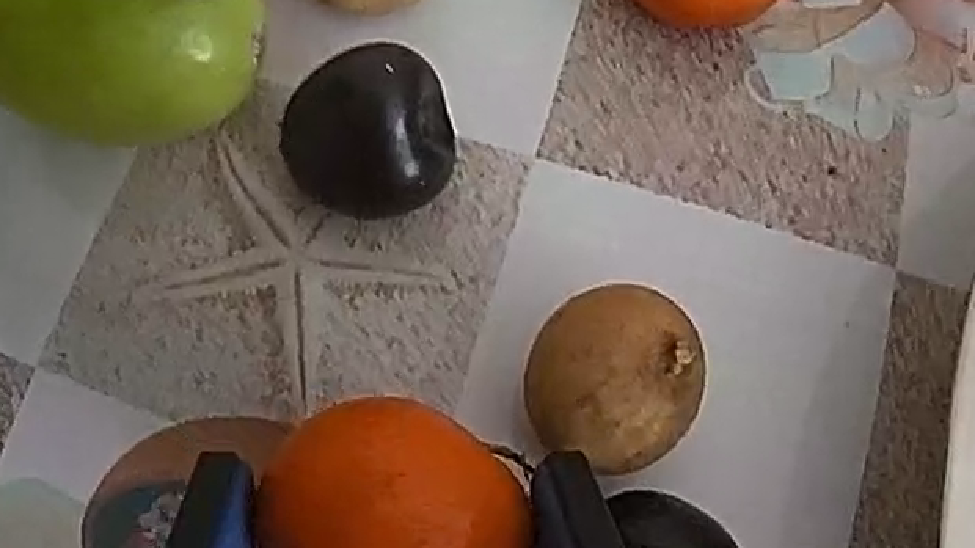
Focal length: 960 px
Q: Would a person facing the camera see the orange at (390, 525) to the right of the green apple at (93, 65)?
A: no
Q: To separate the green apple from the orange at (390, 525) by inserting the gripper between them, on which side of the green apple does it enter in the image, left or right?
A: right
